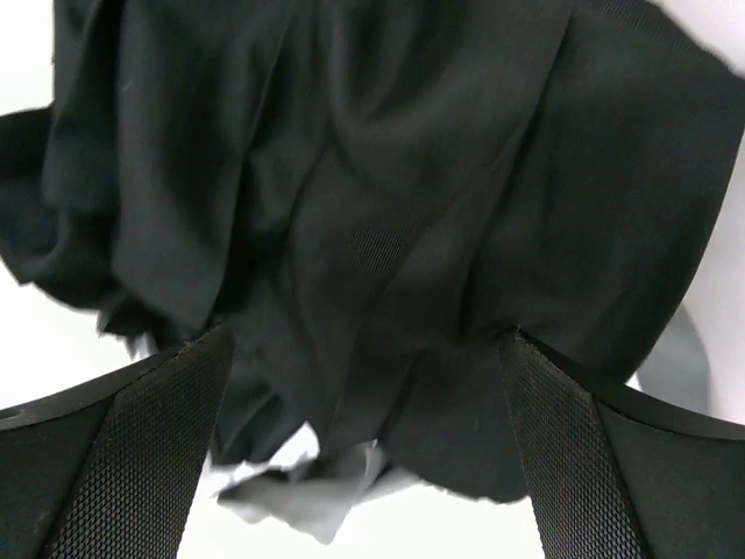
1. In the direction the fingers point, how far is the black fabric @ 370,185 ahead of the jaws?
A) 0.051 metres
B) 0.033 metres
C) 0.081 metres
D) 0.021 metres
B
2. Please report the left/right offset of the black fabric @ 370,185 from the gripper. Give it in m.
right 0.002 metres
